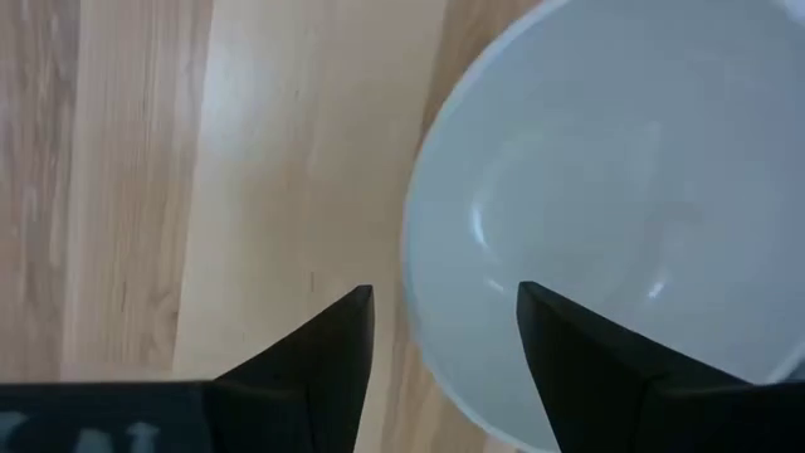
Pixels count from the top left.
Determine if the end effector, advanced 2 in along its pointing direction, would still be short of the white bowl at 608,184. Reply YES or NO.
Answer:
YES
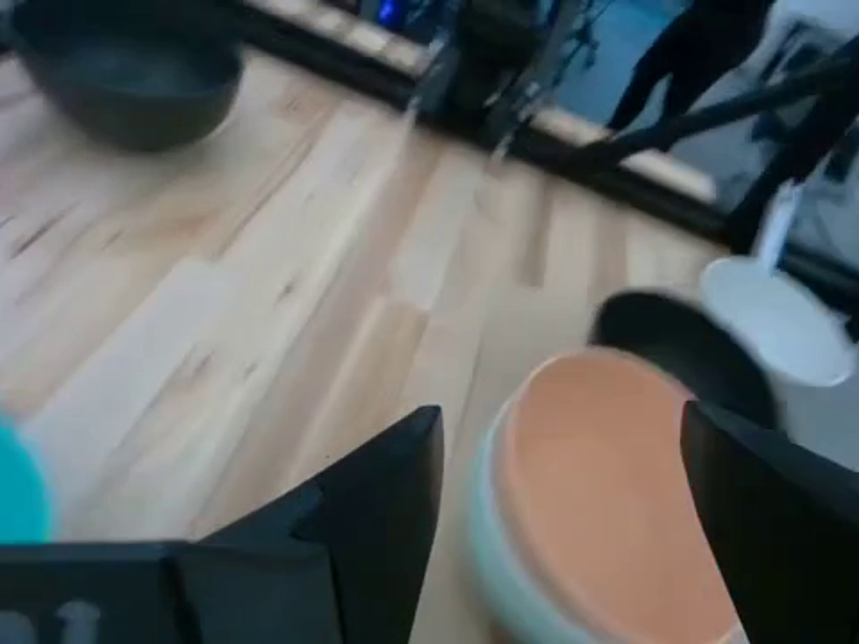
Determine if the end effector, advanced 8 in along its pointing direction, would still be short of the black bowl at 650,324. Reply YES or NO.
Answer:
YES
